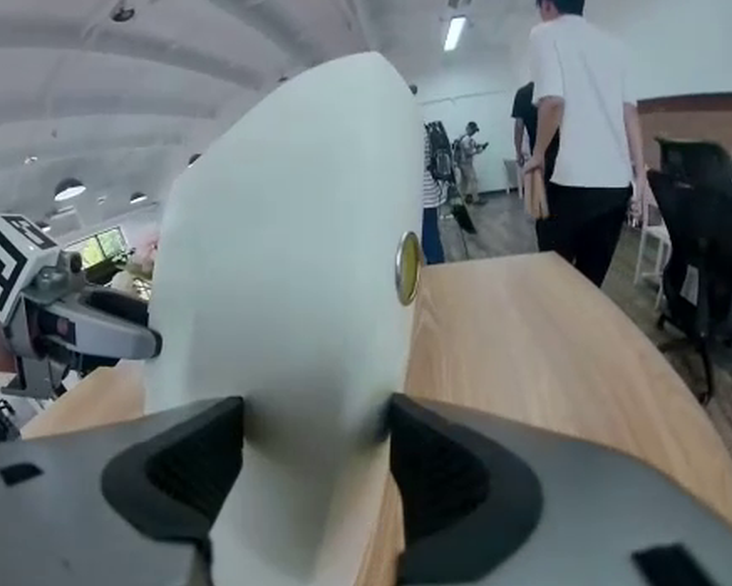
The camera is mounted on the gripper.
> Need depth of the box located at (282, 272) from the camera.
[A] 3.1 in
[B] 5.3 in
A
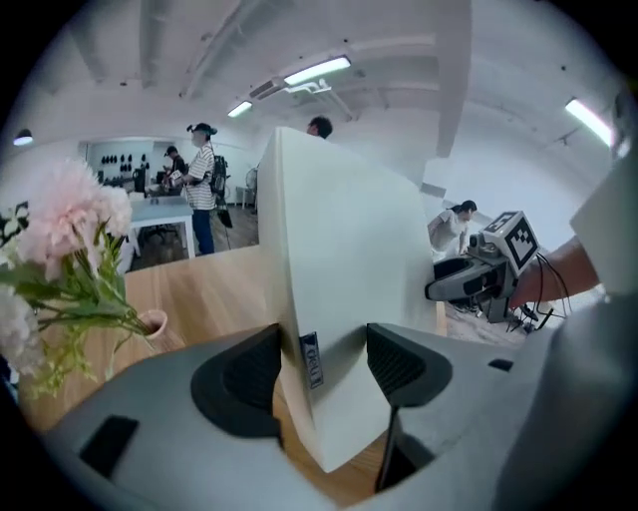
> Need depth of point (237, 193) from the camera.
[A] 374.6 in
[B] 197.5 in
B
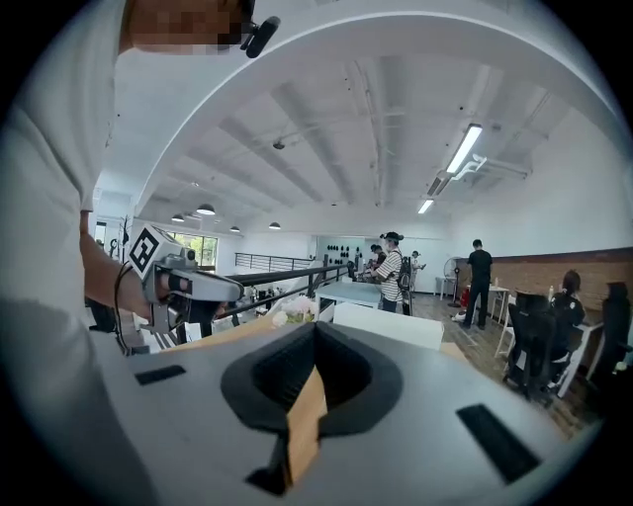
> Need depth of the box located at (388, 324) from the camera.
[A] 52.8 in
[B] 11.6 in
[C] 112.7 in
[D] 24.7 in
B
